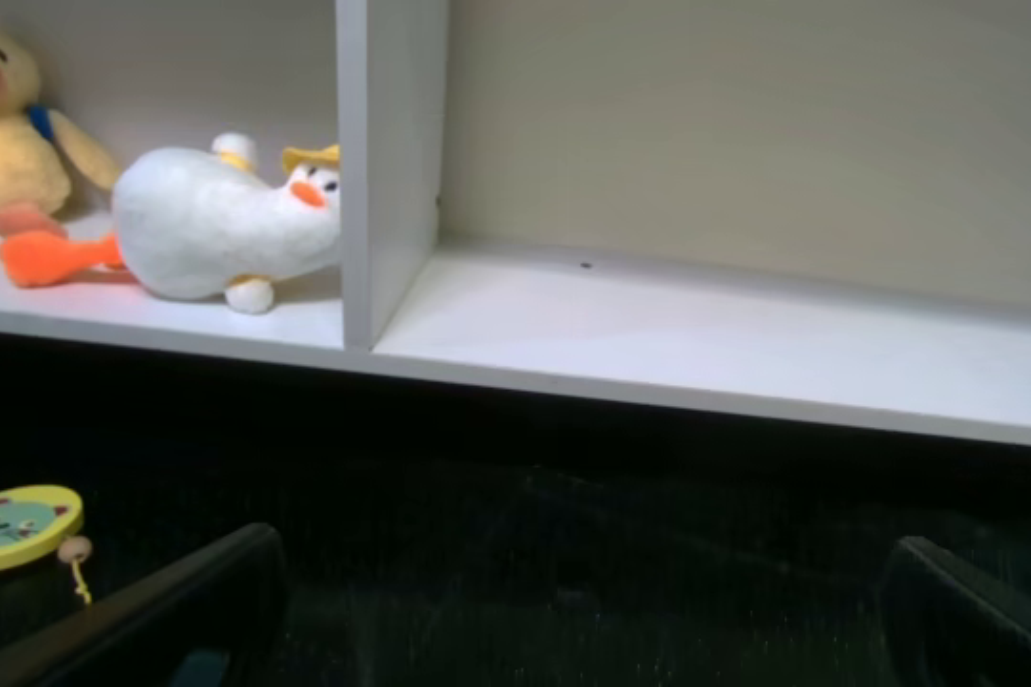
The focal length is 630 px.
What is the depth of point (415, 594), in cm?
28.6
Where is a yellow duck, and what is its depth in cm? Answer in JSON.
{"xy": [25, 130], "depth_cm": 36.4}
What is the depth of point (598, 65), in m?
0.417
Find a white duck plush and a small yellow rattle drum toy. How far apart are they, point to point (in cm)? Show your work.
White duck plush: at (216, 235), depth ≈ 29.5 cm
Small yellow rattle drum toy: at (29, 516), depth ≈ 28.5 cm
Difference in the image plane ≈ 15.3 cm
Depth difference = 29.5 - 28.5 = 1.0 cm
Total distance = √(difference in the image plane² + depth difference²) = √(15.3² + 1.0²) = 15.3 cm
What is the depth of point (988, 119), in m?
0.437
